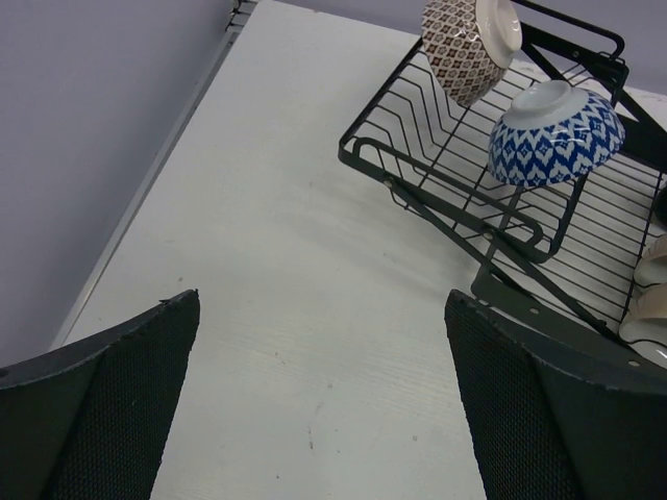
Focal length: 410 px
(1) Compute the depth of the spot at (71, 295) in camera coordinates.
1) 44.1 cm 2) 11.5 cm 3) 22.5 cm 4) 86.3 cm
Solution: 1
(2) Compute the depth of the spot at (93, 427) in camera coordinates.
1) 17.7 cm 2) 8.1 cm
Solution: 2
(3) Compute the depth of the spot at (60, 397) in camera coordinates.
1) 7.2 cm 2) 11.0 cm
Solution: 1
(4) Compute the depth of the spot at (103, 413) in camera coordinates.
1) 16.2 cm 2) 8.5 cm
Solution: 2
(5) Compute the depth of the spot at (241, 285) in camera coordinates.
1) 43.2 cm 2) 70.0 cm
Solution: 1
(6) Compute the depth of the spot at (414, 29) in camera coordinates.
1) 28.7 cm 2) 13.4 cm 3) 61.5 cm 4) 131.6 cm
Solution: 3
